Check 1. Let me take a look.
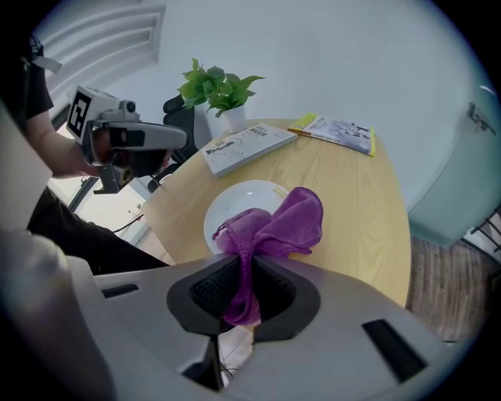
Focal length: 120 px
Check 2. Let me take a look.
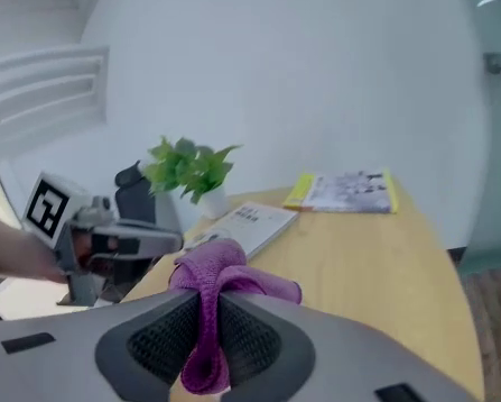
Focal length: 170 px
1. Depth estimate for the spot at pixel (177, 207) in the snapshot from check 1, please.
10.0 inches
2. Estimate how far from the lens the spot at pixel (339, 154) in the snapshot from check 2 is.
30.8 inches
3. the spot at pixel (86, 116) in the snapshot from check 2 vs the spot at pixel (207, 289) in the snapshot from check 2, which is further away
The spot at pixel (86, 116) in the snapshot from check 2
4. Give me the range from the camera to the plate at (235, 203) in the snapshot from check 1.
8.5 inches
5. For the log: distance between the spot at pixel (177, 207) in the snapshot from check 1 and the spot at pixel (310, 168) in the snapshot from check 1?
12.3 inches
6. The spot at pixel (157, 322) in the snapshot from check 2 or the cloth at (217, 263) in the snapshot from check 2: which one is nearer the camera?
The spot at pixel (157, 322) in the snapshot from check 2
